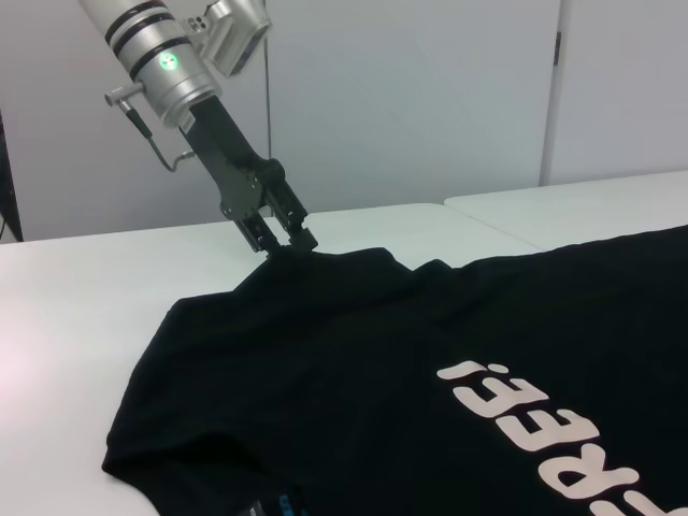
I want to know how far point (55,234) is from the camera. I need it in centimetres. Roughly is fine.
Around 88 centimetres.
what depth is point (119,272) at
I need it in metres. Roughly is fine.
0.63 metres.
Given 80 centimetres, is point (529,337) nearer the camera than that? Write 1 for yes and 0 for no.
1
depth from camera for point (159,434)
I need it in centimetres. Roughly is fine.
The depth is 37 centimetres.
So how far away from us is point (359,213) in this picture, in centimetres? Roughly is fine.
83 centimetres, roughly.
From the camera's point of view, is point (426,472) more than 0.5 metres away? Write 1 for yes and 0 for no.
0
